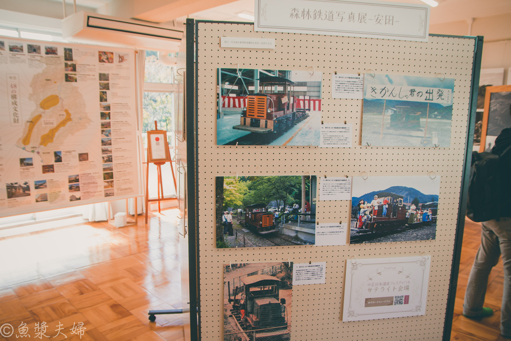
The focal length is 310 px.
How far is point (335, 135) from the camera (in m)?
1.274
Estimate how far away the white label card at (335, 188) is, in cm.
130.1
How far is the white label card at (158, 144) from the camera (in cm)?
464.5
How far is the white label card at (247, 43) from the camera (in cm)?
117.6
